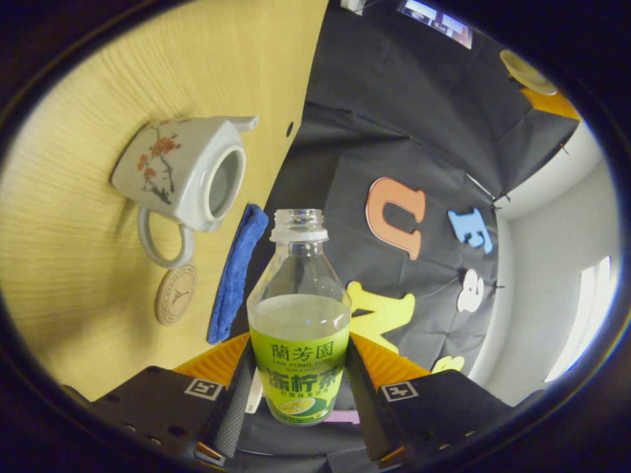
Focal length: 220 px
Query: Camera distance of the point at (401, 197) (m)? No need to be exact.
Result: 0.87 m
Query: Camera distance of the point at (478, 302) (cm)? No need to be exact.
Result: 91 cm
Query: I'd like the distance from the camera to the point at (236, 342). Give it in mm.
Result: 110 mm
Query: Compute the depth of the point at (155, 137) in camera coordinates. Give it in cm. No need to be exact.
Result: 9 cm
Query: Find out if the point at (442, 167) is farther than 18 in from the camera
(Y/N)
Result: Y
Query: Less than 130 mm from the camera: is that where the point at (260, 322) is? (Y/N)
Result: Y
